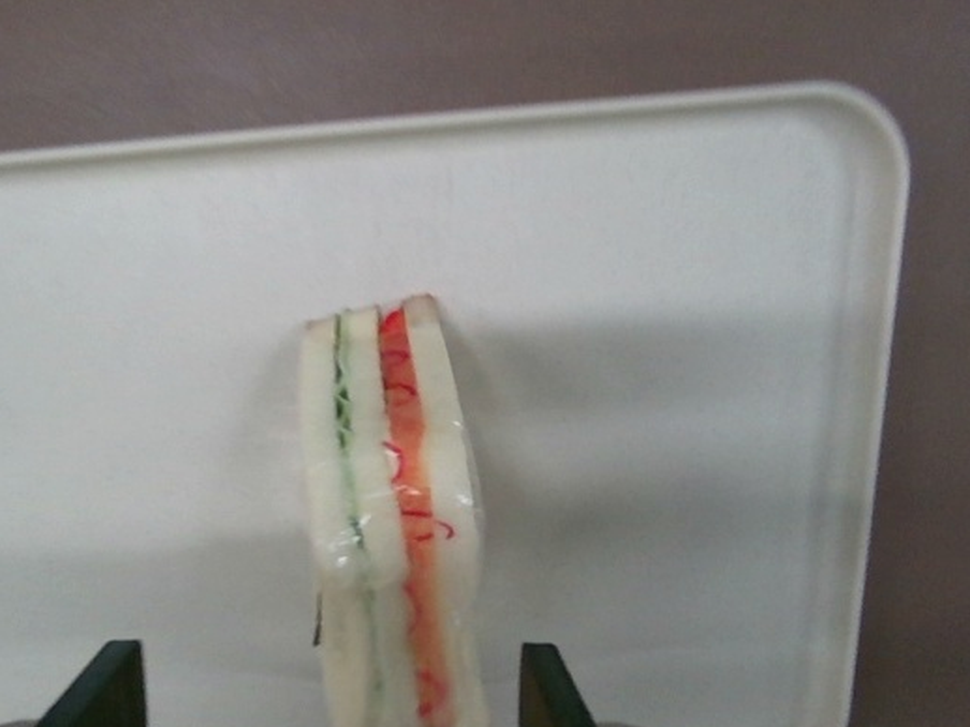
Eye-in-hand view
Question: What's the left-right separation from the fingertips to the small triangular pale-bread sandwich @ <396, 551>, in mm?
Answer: Probably 14 millimeters to the right.

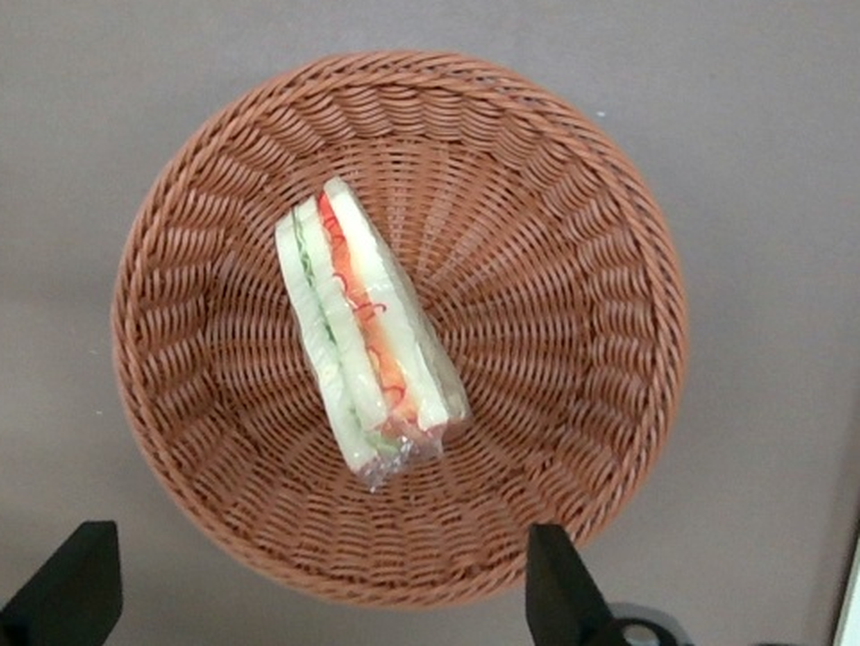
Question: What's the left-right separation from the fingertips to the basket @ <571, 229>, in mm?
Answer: Probably 117 millimeters to the right.

